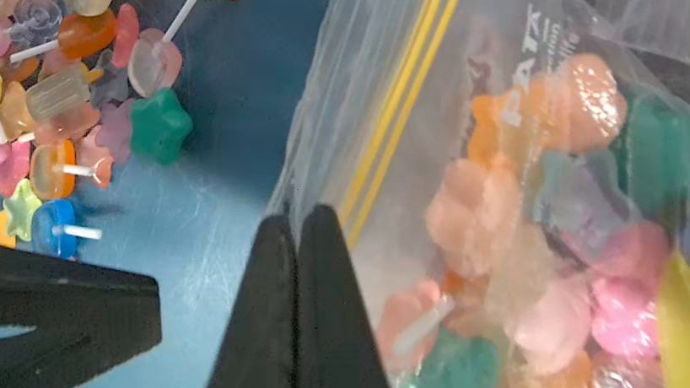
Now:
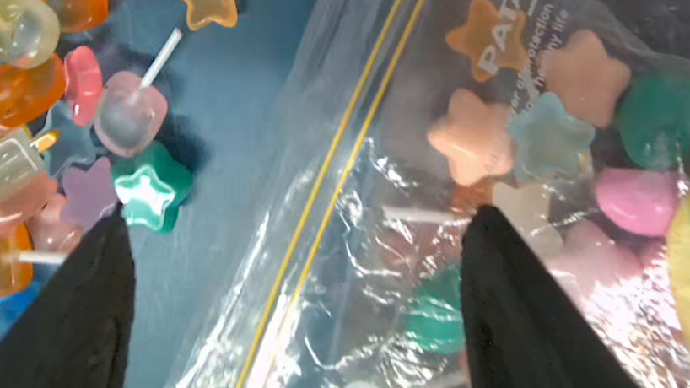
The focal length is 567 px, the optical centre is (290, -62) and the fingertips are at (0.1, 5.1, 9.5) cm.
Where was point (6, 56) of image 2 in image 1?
[75, 6]
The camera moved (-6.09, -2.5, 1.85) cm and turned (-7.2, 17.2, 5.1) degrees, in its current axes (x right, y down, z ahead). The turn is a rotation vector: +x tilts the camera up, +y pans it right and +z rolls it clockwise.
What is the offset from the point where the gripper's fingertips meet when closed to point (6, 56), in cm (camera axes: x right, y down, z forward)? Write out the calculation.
In image 1: (75, 6)
Lens distortion: small
Without the rotation = (75, 6) rotated by (7.2, -17.2, -5.1) degrees = (-143, -30)
Shift in x = -143 - 6 = -149 px
Pixels from centre = -143 - 290 = -433 px
Depth = (focal length * move right - pixels from centre * move ahead) / shift = (567 * (-6.09) - (-433) * 1.85) / (-149) = (-3453.03 - (-801.05)) / (-149) = -2651.98 / (-149) = 17.8 cm
Right of the camera ≈ -8.9 cm
Down from the camera ≈ 3.5 cm
From the fingertips = (right, down, depth) - fingertips = (-8.9, 3.5, 17.8) - (0.1, 5.1, 9.5) = (-9.0, -1.6, 8.3) cm
Between the fingers? no
